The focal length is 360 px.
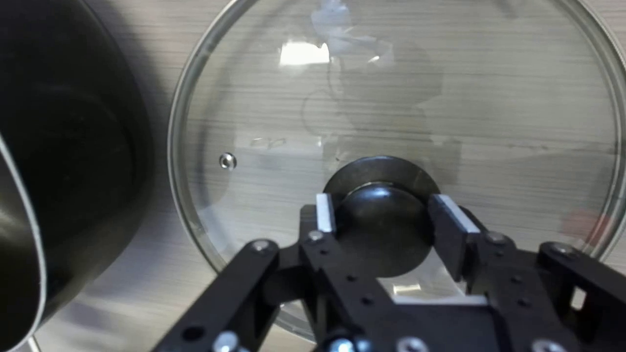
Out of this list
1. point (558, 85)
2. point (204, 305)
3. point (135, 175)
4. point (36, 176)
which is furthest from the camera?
point (135, 175)

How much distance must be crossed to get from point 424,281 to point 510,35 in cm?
15.3

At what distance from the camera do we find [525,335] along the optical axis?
0.075 metres

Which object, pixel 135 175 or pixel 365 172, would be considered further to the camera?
pixel 135 175

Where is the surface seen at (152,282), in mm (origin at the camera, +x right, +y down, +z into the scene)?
(-140, 91, 311)

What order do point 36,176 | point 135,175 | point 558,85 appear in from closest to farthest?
point 36,176 → point 558,85 → point 135,175

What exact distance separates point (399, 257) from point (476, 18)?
0.119 metres

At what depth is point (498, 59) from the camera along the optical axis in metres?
0.176

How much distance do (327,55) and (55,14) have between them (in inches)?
5.18

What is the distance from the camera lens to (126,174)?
203 mm

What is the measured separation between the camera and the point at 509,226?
0.212 metres

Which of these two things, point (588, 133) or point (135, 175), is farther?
point (135, 175)

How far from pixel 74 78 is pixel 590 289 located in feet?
0.709

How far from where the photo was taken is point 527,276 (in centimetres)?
9.8

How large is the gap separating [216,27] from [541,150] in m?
0.185

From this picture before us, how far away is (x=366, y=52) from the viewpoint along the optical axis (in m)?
0.189

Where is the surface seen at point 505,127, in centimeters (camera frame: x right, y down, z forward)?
(10.0, -2.6, 18.8)

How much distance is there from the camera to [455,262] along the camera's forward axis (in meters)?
0.139

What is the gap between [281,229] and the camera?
0.251 metres

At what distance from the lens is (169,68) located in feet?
0.718

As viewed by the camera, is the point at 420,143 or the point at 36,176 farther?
the point at 420,143

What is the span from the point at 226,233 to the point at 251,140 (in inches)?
3.08

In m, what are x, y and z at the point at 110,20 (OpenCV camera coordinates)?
(-0.121, -0.094, 0.214)
